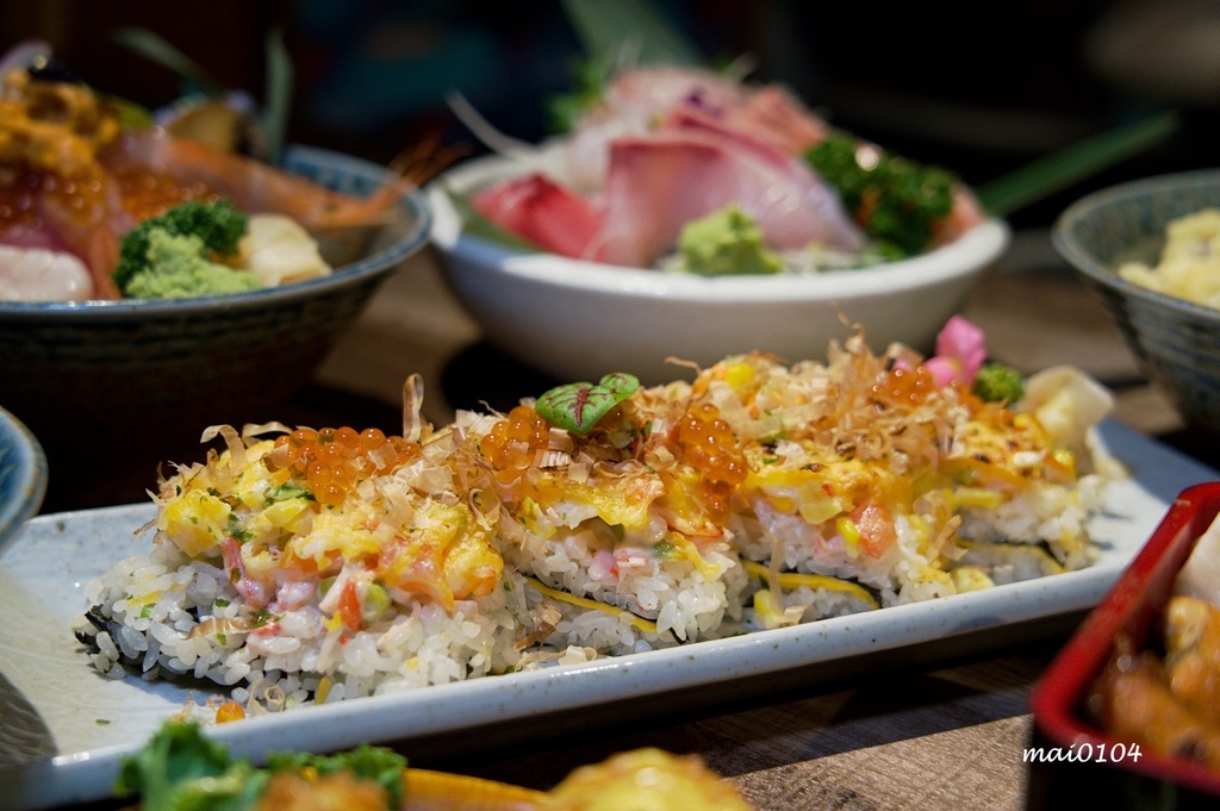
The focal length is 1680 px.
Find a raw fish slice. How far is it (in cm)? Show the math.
Pixel: (709, 187)
Endpoints: (604, 189), (839, 201)
Apparent size = √((839 - 604)² + (201 - 189)²) = 235 px
Real size ≈ 7.0 cm
Distance from the camera = focal length · real size / apparent size = 1680 · 7.0 / 235 = 50.0 cm
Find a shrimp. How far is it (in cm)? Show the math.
Pixel: (247, 182)
Endpoints: (103, 150), (391, 216)
Apparent size = √((391 - 103)² + (216 - 150)²) = 295 px
Real size ≈ 8.3 cm
Distance from the camera = focal length · real size / apparent size = 1680 · 8.3 / 295 = 47.3 cm
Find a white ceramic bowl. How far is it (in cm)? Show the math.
Pixel: (688, 307)
Endpoints: (453, 288), (956, 307)
Apparent size = √((956 - 453)² + (307 - 288)²) = 503 px
Real size ≈ 13.5 cm
Distance from the camera = focal length · real size / apparent size = 1680 · 13.5 / 503 = 45.1 cm
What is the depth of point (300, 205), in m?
0.468
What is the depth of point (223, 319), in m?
0.390
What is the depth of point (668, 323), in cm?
44.1
